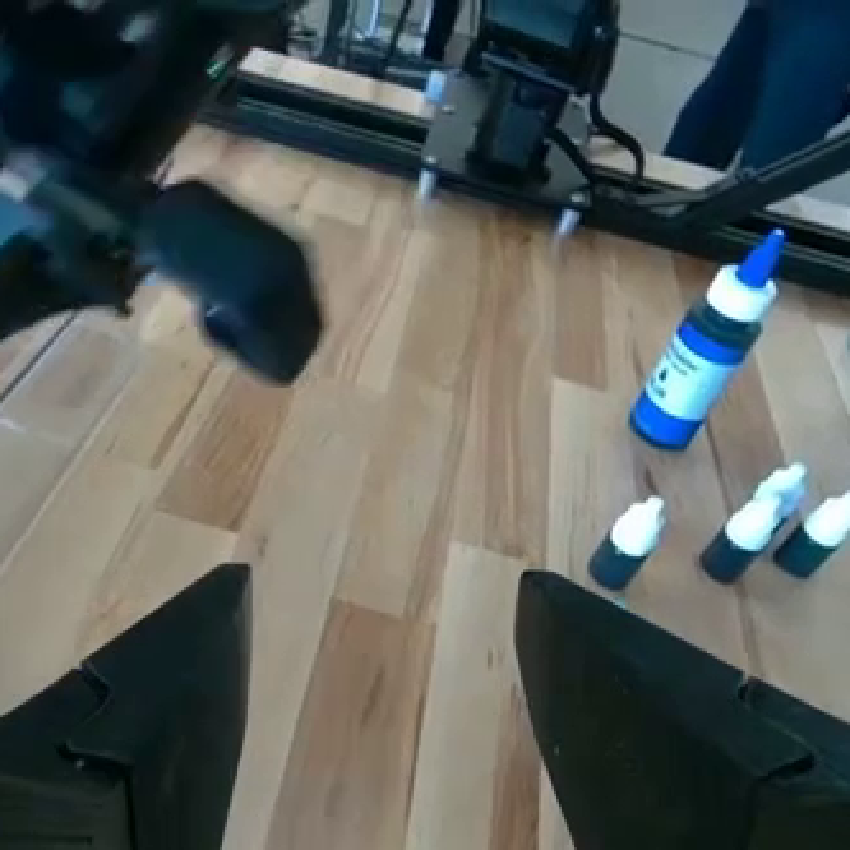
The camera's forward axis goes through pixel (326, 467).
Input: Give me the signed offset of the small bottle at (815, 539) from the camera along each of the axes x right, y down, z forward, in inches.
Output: 8.9, 1.3, 14.8
